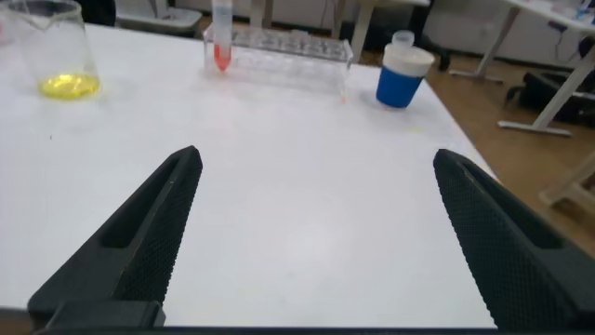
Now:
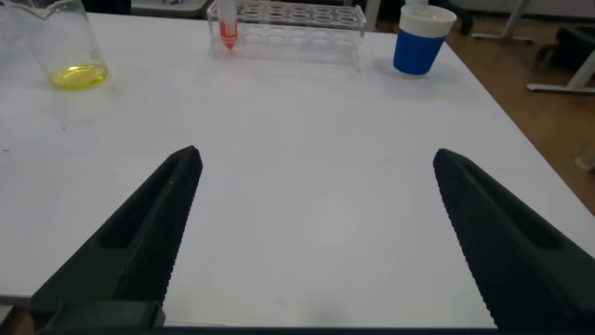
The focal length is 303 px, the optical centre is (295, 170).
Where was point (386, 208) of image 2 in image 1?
[364, 232]
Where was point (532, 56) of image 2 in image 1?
[502, 95]
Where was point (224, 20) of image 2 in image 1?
[219, 43]
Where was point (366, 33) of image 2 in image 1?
[352, 66]
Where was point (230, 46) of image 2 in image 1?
[222, 68]
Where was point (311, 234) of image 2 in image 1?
[293, 254]
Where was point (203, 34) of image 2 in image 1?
[197, 54]
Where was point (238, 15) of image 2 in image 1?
[232, 40]
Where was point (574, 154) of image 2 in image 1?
[538, 188]
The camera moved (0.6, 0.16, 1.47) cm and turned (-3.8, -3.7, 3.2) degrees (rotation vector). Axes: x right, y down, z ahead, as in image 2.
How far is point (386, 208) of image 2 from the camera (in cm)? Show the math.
Match in image 1: (364, 232)
Lens distortion: small
Without the rotation = (364, 232) rotated by (3.8, 3.7, -3.2) degrees = (387, 208)
Parallax in x = 387 - 386 = 1 px, too small to triangulate
Depth by eye ≈ 29.5 cm
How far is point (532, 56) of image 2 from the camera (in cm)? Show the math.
Match in image 1: (502, 95)
Lens distortion: small
Without the rotation = (502, 95) rotated by (3.8, 3.7, -3.2) degrees = (531, 56)
Parallax in x = 531 - 532 = -1 px, too small to triangulate
Depth by eye ≈ 247.0 cm
